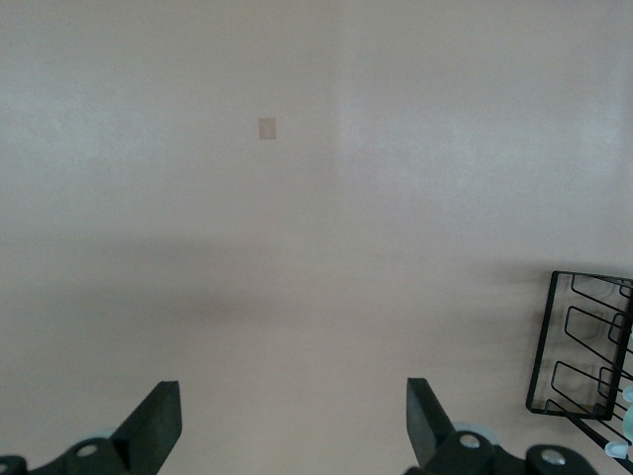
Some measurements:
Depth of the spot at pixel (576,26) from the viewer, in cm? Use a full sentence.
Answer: The distance between the lens and the spot at pixel (576,26) is 53 centimeters.
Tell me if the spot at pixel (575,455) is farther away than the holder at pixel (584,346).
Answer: No.
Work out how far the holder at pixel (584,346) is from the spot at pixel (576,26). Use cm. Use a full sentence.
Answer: Measured point to point, the holder at pixel (584,346) and the spot at pixel (576,26) are 47 centimeters apart.
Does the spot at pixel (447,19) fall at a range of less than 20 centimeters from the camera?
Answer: No.
